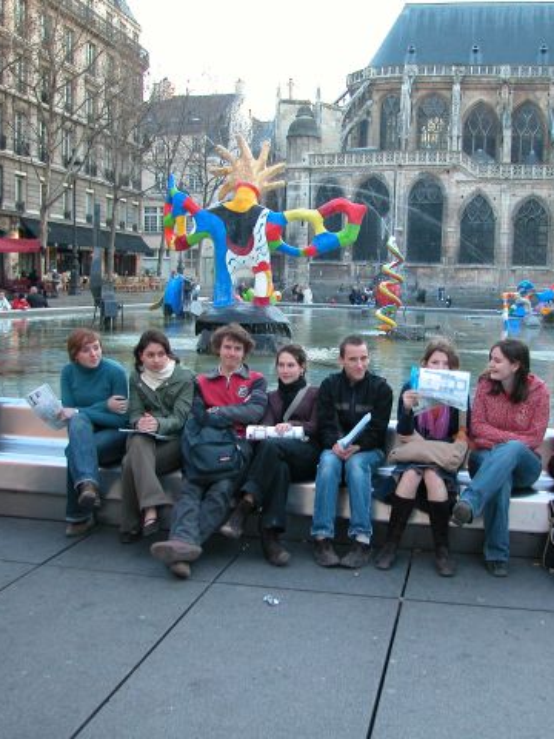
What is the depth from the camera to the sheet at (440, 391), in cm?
442.0
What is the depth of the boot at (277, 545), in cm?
448.4
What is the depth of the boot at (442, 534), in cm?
436.9
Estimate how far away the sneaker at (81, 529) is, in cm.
488.0
